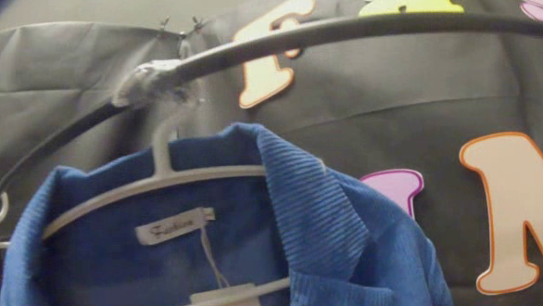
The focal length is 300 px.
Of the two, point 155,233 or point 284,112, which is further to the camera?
point 284,112

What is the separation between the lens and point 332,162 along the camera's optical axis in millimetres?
568

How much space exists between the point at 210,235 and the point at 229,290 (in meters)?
0.04

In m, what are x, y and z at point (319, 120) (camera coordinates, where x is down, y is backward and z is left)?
(-0.078, -0.606, -0.094)

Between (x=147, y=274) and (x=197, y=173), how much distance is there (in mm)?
80

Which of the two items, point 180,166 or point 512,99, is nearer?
point 180,166

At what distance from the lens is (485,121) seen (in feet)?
1.34

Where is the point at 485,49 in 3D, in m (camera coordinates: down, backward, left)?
(-0.269, -0.443, -0.379)

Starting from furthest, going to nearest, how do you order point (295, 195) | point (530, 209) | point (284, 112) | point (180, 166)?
point (284, 112) → point (530, 209) → point (180, 166) → point (295, 195)

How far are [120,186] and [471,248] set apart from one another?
0.50 m

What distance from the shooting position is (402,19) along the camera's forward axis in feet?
0.51

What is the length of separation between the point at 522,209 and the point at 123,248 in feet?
1.71

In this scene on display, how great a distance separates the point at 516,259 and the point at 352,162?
361 mm

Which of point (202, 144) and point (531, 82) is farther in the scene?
point (531, 82)

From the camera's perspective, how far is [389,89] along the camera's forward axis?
533 mm

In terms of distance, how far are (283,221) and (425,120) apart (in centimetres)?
42.2

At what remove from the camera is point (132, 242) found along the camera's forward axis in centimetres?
17.3

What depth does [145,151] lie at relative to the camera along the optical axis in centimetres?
19.4

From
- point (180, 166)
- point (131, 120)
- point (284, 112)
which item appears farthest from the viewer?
point (131, 120)

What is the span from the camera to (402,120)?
1.642 feet

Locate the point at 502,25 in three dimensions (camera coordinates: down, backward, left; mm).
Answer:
(-111, -135, -133)

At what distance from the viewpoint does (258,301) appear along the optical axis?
17.4 cm

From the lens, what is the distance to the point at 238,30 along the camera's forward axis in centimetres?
84.8
